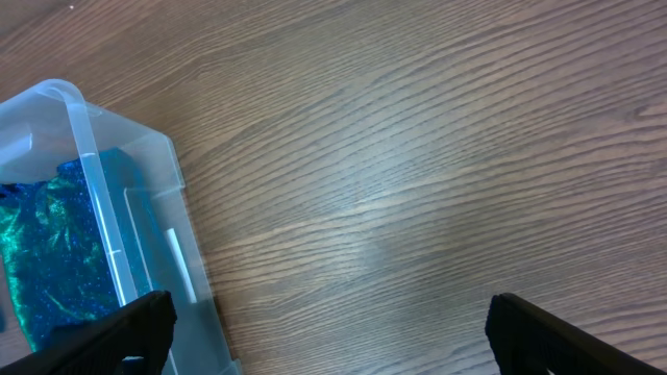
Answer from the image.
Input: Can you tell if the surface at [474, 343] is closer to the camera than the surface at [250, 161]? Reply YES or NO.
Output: YES
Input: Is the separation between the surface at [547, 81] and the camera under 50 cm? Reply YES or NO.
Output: YES
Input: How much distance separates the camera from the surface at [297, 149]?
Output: 37.1 cm
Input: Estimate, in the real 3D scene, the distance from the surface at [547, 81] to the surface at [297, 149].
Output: 25.5 cm
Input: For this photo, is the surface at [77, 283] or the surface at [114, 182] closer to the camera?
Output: The surface at [114, 182]
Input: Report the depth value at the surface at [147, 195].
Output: 34.8 cm
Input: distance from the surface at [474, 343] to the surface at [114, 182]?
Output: 36.4 cm
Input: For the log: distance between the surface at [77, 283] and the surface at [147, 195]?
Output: 12.6 cm
